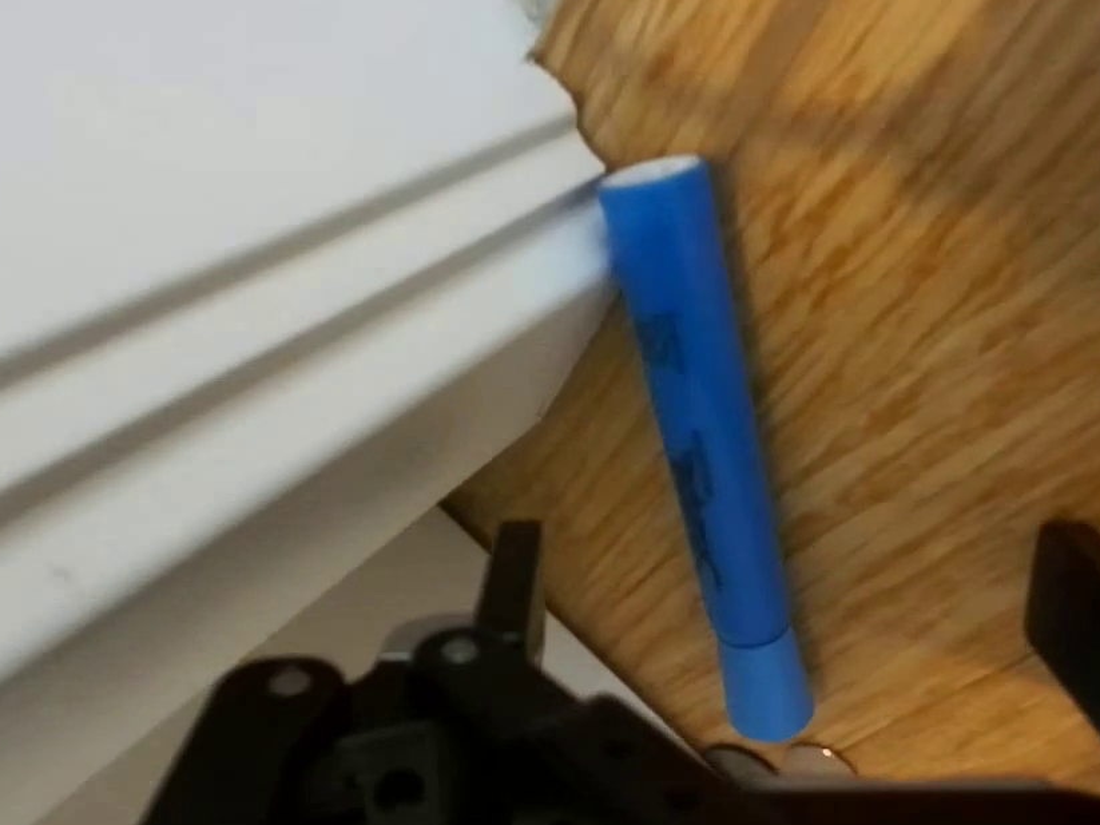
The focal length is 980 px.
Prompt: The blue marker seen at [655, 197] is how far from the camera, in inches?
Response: 6.1 in.

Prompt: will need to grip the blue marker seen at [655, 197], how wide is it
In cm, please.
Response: 1.6 cm.

